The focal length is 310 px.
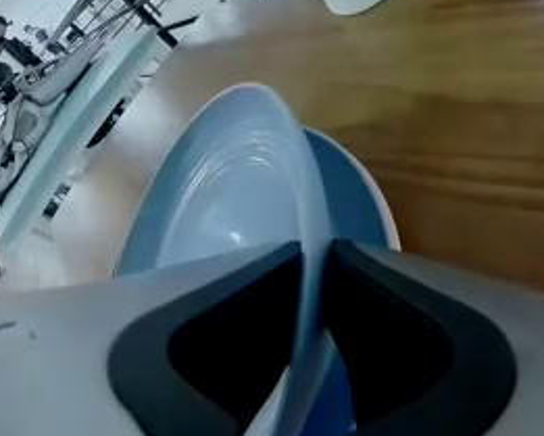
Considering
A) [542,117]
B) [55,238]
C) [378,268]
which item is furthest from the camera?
[55,238]

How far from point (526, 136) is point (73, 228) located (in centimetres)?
62.8

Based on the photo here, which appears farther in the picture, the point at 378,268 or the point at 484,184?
the point at 484,184

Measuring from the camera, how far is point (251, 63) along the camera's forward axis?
39.7 cm

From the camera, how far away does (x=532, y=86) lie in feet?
0.516

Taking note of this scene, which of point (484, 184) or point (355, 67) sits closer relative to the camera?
point (484, 184)

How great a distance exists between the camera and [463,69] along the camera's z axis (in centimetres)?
19.5

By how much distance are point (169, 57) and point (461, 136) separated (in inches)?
25.65

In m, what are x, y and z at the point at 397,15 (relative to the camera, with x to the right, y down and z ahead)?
(0.129, -0.202, 0.258)

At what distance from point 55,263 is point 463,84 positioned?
0.640 meters

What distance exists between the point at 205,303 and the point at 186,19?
1442 millimetres

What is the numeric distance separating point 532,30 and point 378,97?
5.63 inches

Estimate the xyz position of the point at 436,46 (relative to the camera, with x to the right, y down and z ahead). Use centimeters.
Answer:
(14.3, -13.9, 21.6)

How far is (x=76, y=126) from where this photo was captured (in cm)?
86.1

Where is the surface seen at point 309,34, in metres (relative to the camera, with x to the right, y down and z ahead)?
(0.042, -0.223, 0.339)

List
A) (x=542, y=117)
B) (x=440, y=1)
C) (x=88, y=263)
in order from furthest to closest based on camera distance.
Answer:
1. (x=88, y=263)
2. (x=440, y=1)
3. (x=542, y=117)

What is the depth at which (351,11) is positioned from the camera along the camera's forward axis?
29.8 cm

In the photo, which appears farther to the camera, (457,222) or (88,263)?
(88,263)

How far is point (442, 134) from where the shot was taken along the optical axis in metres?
0.196

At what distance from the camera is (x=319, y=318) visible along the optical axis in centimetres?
11.8

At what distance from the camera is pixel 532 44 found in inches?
6.29

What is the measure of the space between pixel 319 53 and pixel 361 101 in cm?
10.4

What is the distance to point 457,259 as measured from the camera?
6.77 inches
